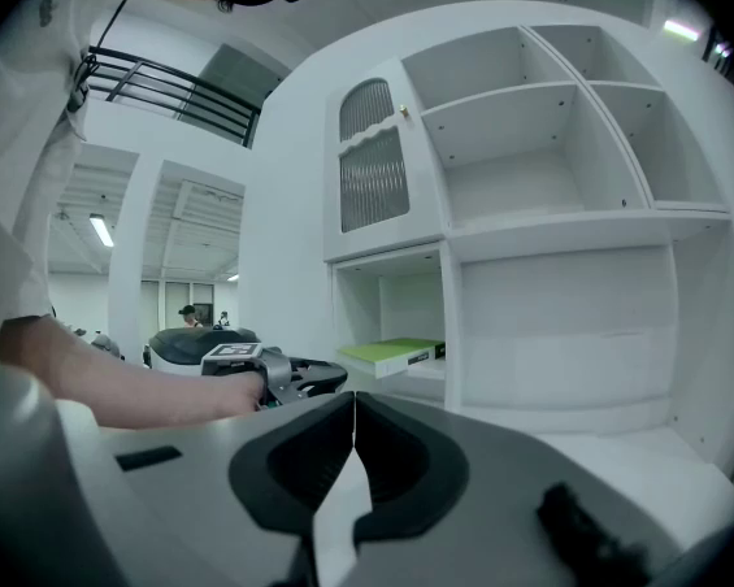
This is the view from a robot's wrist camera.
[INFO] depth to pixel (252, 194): 1463 mm
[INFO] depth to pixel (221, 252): 3605 mm
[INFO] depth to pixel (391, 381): 641 mm
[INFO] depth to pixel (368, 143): 436 mm
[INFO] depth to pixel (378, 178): 417 mm
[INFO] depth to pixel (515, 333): 458 mm
